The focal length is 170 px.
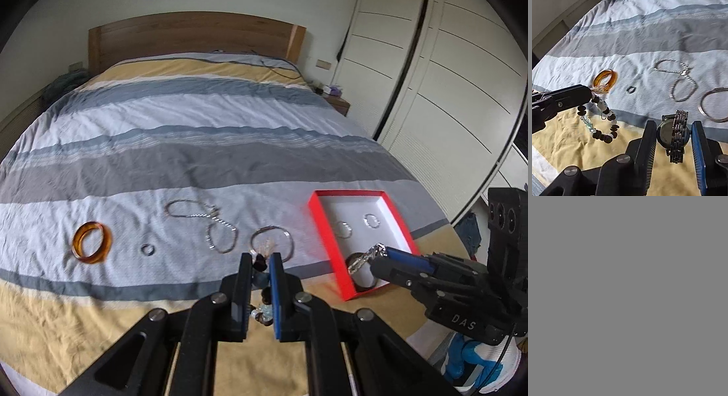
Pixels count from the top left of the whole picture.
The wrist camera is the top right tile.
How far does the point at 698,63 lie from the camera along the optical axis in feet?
1.123

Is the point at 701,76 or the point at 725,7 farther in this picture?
the point at 725,7

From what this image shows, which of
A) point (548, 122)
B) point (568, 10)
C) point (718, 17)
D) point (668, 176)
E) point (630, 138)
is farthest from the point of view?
point (568, 10)

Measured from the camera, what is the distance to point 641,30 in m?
0.572

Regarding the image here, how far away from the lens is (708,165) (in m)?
0.071

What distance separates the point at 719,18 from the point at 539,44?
5.122ft

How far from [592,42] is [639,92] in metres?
0.469

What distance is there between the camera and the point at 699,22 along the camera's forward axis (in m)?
0.436

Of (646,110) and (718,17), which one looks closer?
(646,110)

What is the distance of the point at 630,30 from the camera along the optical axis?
2.027 ft

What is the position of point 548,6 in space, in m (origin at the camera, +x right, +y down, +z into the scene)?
(-0.852, -0.826, 1.401)

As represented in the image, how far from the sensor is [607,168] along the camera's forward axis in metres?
0.076

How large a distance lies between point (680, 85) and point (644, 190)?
29.0 centimetres

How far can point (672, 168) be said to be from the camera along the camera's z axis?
0.804ft

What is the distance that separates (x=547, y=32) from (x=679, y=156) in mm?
1740

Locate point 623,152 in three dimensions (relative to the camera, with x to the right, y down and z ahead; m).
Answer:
(-0.015, 0.097, 0.300)

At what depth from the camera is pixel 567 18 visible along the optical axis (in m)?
1.603
